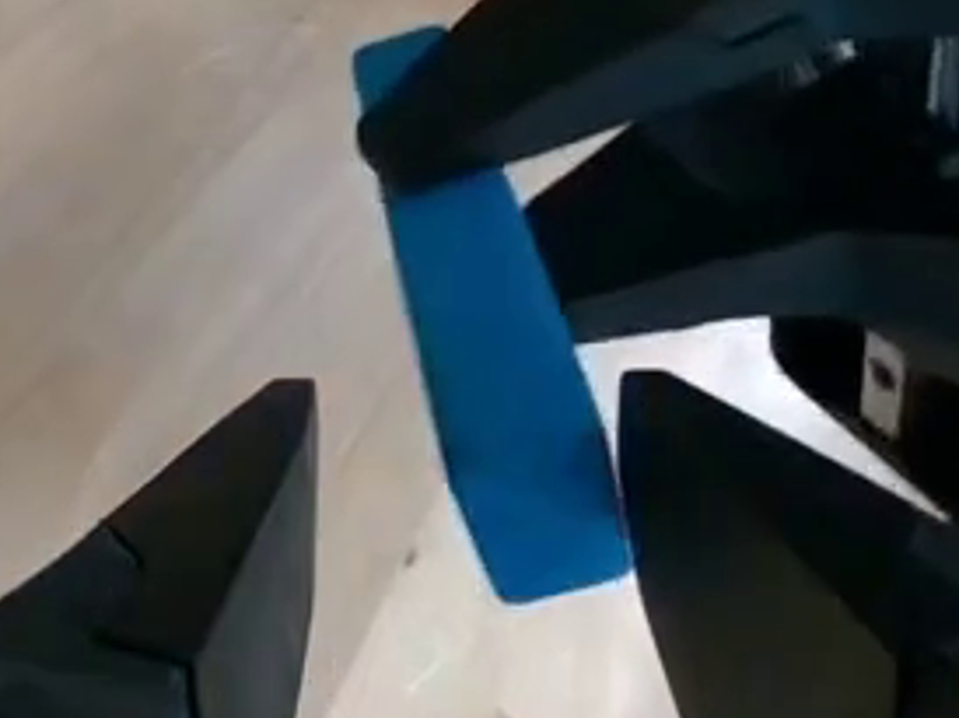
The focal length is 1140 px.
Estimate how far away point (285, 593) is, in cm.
9.3
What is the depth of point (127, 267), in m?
0.219
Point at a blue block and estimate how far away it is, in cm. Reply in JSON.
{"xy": [502, 376], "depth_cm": 10.8}
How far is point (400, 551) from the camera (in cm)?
25.8
